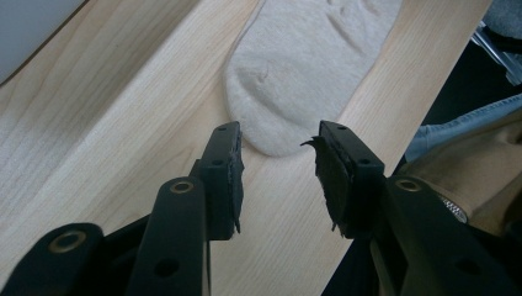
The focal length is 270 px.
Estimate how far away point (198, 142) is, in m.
0.161
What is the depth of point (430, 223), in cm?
6.0
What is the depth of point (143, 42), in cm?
15.6
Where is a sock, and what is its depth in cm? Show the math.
Position in the image: (303, 57)
Edge pixels: (246, 25), (354, 89)
Apparent size = sqrt((354 - 246)**2 + (89 - 25)**2) = 126 px
Real size ~ 8.6 cm
Depth = focal length * real size / apparent size = 270 * 8.6 / 126 = 18.4 cm
